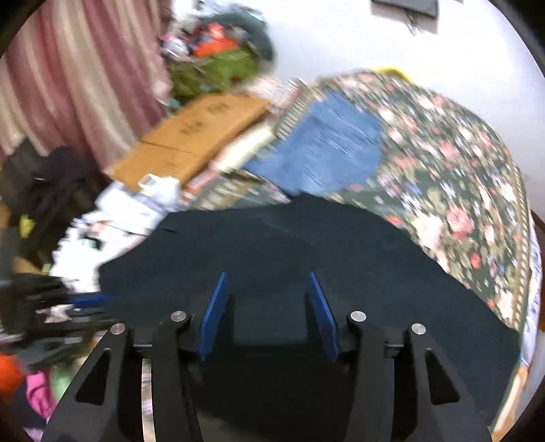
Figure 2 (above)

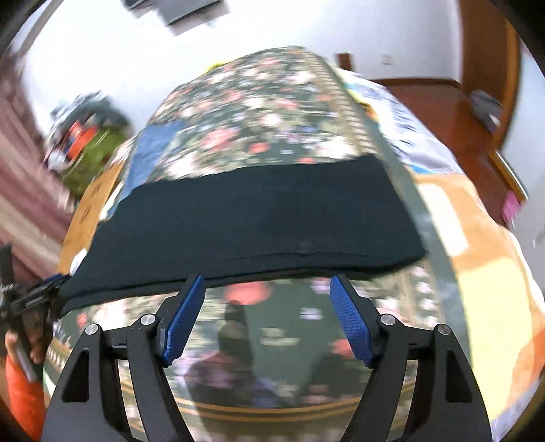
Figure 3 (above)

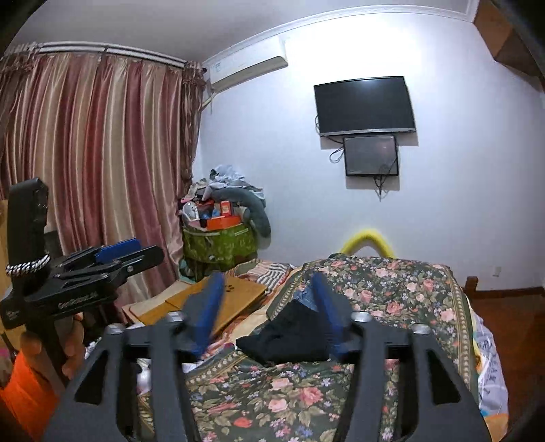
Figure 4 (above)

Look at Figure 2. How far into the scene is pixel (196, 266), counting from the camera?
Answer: 21.3 cm
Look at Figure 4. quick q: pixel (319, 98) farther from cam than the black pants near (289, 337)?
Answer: yes
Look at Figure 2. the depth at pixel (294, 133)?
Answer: 43.4 cm
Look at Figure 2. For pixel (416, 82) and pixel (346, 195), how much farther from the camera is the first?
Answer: 53.2 cm
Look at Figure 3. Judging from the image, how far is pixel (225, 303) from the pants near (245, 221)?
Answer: 9.0 cm
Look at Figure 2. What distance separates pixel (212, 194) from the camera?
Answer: 36.3 cm
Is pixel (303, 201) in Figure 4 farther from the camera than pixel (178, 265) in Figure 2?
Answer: yes
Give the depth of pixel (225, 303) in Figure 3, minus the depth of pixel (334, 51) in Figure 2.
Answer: -80.9 cm
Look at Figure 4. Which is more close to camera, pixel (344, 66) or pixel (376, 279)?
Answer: pixel (376, 279)
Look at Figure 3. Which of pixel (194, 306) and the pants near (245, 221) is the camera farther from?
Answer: the pants near (245, 221)
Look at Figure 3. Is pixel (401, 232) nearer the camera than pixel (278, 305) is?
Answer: no
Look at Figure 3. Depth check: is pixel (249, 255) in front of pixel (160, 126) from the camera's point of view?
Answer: yes
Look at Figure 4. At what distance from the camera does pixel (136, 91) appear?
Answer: 134.8 cm
